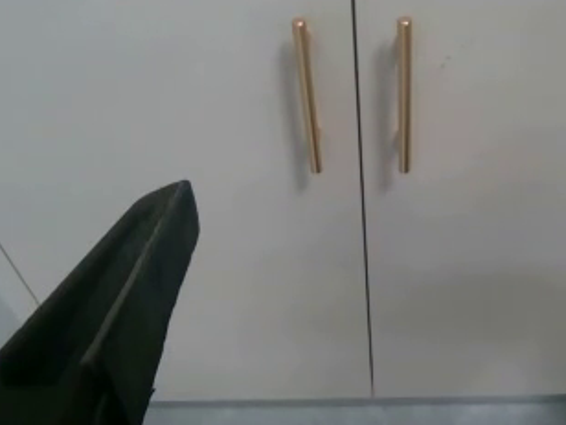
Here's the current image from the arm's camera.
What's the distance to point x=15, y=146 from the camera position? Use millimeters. 588 millimeters
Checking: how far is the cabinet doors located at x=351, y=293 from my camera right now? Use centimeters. 70.9 centimeters
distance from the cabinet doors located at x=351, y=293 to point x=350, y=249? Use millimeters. 78 millimeters
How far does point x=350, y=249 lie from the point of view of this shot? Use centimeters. 65.5 centimeters
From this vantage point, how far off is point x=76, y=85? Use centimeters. 53.7 centimeters
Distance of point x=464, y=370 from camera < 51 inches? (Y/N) Y
